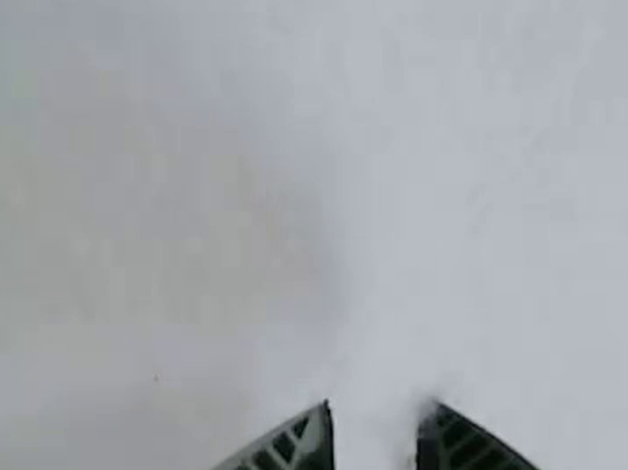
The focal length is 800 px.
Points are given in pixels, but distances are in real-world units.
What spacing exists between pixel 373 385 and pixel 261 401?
0.022 meters

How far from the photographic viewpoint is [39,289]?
15.6 cm

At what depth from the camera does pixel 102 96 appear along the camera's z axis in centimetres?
16.2

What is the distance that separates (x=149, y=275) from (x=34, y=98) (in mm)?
41

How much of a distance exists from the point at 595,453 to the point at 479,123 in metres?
0.072

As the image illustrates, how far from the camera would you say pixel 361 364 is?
157mm

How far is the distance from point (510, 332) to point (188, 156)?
7.3cm

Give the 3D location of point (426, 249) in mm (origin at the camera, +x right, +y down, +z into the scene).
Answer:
(23, 3, 161)

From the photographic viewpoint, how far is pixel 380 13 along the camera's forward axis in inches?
6.59

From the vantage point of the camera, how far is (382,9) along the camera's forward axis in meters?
0.168

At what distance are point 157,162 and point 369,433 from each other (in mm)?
68

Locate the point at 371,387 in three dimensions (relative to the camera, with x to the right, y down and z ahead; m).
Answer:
(0.011, 0.030, 0.157)

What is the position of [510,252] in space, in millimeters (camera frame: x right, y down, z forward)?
(40, 4, 162)

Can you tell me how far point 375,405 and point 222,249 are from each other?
4.3 cm

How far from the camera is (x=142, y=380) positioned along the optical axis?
0.155m

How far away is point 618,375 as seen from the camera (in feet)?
0.525

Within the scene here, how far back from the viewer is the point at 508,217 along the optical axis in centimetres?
16.3

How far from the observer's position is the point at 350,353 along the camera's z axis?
6.21 inches
